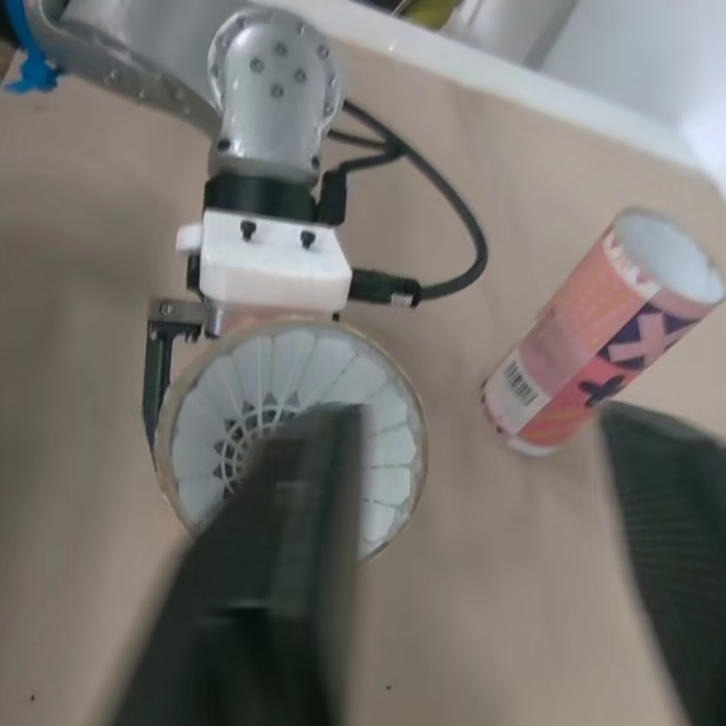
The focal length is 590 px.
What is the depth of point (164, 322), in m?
0.231
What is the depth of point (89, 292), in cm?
30.6
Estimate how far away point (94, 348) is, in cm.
28.9
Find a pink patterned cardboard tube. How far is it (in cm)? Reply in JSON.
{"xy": [645, 283], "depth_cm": 27.4}
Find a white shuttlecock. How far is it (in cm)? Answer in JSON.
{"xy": [268, 371], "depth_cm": 16.0}
